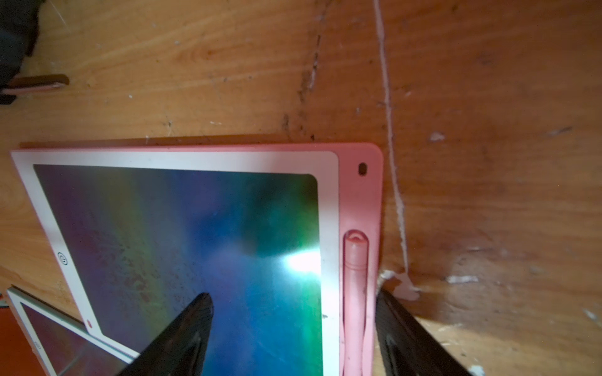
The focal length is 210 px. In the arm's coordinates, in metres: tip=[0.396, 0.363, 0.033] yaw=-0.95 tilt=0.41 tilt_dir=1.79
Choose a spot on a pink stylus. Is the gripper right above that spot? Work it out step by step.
Pink stylus: pixel (356, 276)
Where the gripper would land: (304, 289)
Gap right in the image ~ 0.023 m
Gap up in the image ~ 0.014 m
Image right, in the arm's axes = (cos(yaw), sin(yaw)) = (cos(-0.95), sin(-0.95)) = (0.582, -0.813)
Image up, in the arm's axes = (-sin(yaw), cos(yaw)) = (0.813, 0.582)
Move = gap right * image right + gap up * image up = 0.023 * (0.582, -0.813) + 0.014 * (0.813, 0.582) = (0.025, -0.011) m
Goal = tip + move = (0.396, 0.363) + (0.025, -0.011) = (0.421, 0.352) m
Length of the move = sqrt(0.025**2 + (-0.011)**2) = 0.027 m
Lined up (within 0.02 m)? 0.027 >= 0.02, so no
